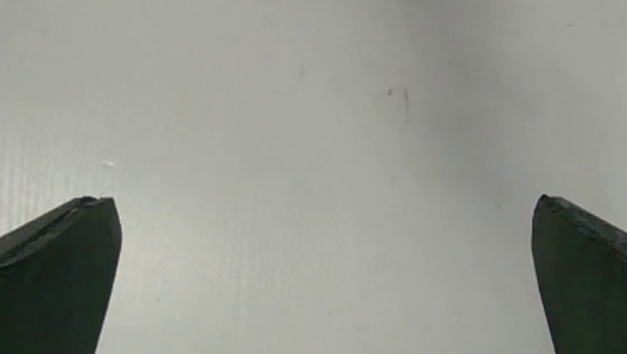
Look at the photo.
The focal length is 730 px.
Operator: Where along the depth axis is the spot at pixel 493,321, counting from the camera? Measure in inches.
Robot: 22.2 inches
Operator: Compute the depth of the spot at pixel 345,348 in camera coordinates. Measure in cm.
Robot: 47.1 centimetres
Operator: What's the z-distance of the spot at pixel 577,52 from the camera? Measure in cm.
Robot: 66.0 centimetres
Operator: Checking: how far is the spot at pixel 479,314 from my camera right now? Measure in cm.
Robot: 55.5 centimetres
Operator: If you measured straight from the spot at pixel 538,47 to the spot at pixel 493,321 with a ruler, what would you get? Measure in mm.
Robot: 241 millimetres
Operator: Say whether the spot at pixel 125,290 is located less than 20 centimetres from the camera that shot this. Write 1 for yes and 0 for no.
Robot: 0
